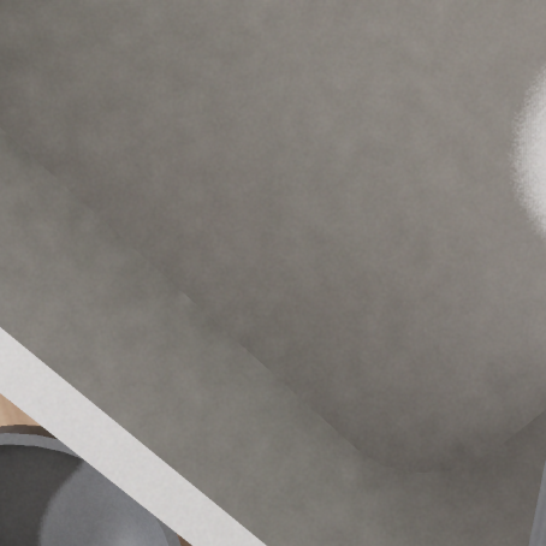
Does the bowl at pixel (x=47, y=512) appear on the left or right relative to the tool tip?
left
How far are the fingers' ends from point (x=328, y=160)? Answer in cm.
8.9cm
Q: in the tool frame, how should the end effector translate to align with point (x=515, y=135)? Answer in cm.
right by 6.8cm; up by 5.4cm
